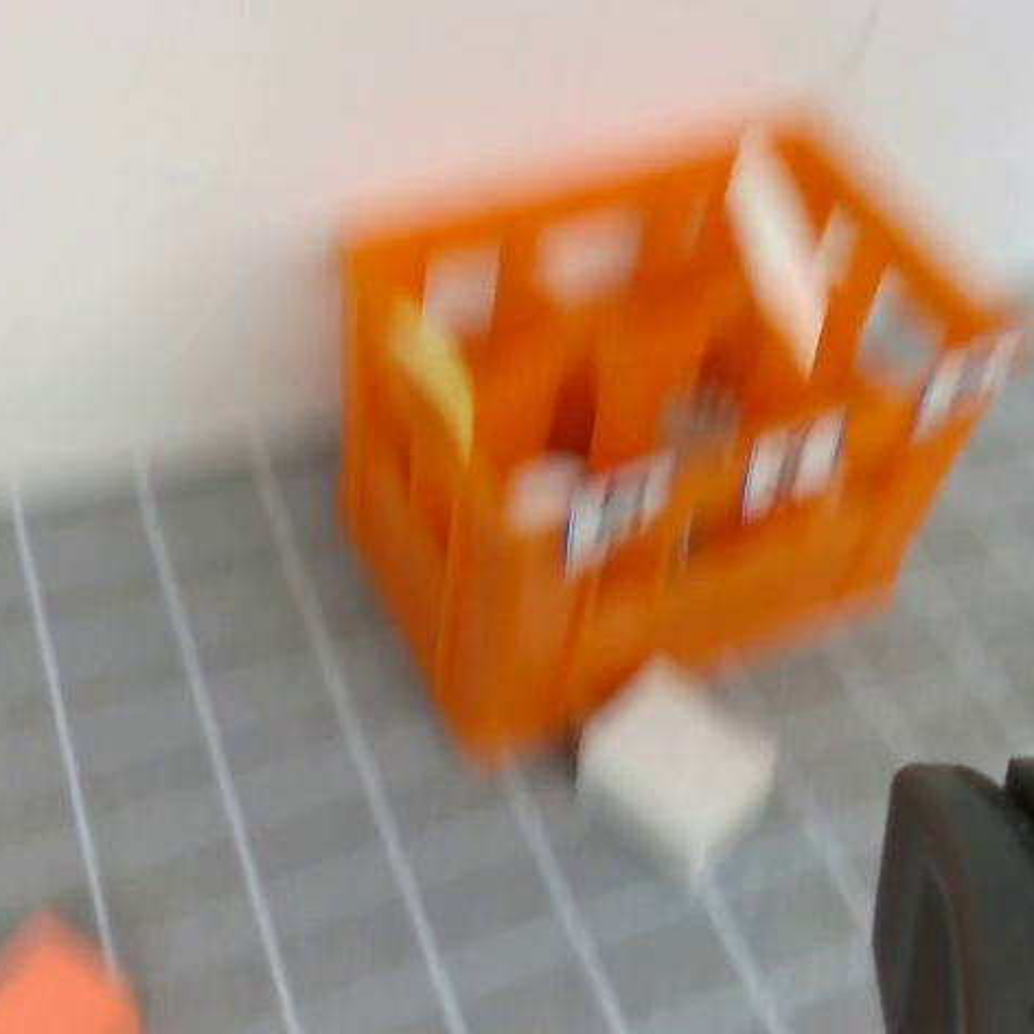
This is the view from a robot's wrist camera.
**Would a 100 mm slot accommodate the white cube @ (671,770) widthwise? Yes or no?**
Yes.

